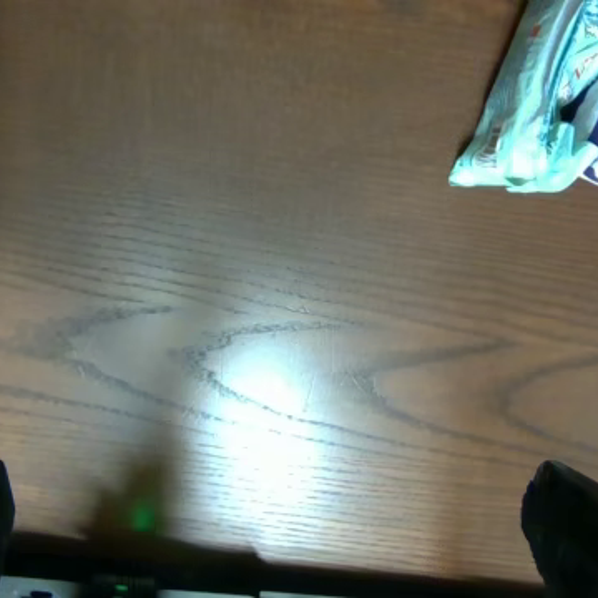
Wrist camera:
**Question:** Left of the end effector or right of it, where's the green packet? Tell me briefly.
**Answer:** Pretty sure it's right.

**Question:** To have my jaws aim straight at the green packet, which way in my camera view: up or down? Tell me briefly.
**Answer:** Looks like up.

**Question:** What is the depth gap between the gripper fingertips and the green packet, along the approach direction only? Tell me briefly.
**Answer:** Around 19.3 cm forward.

